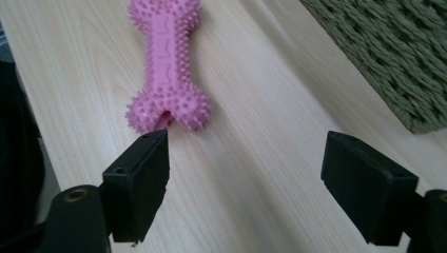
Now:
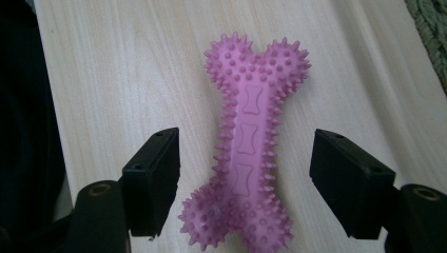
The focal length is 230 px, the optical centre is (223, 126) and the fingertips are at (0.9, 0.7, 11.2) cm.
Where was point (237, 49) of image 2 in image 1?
out of view
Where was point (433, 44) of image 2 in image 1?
out of view
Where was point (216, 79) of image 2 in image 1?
[138, 22]
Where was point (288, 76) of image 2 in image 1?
[184, 6]
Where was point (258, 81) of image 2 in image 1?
[165, 13]
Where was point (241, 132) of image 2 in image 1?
[157, 45]
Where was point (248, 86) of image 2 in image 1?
[158, 18]
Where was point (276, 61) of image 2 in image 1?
out of view
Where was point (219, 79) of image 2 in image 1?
[139, 21]
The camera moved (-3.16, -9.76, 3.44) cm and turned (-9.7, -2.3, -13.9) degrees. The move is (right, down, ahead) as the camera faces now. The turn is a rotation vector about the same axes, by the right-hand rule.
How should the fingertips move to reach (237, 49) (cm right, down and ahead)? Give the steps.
Same point in image 1: out of view, so can't triangulate
Depth ≈ 12.6 cm
Right of the camera = (x − centre x) × depth / focal length = (237 − 223) × 12.6 / 230 = 0.8 cm
Down from the camera = (y − centre y) × depth / focal length = (49 − 126) × 12.6 / 230 = -4.2 cm
From the fingertips = (right, down, depth) − fingertips = (0.8, -4.2, 12.6) − (0.9, 0.7, 11.2) = (-0.1, -4.9, 1.4) cm
Between the fingers? no
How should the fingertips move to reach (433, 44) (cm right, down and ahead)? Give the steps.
Same point in image 1: out of view, so can't triangulate
Depth ≈ 13.9 cm
Right of the camera = (x − centre x) × depth / focal length = (433 − 223) × 13.9 / 230 = 12.7 cm
Down from the camera = (y − centre y) × depth / focal length = (44 − 126) × 13.9 / 230 = -5.0 cm
From the fingertips = (right, down, depth) − fingertips = (12.7, -5.0, 13.9) − (0.9, 0.7, 11.2) = (11.8, -5.7, 2.7) cm
Between the fingers? no
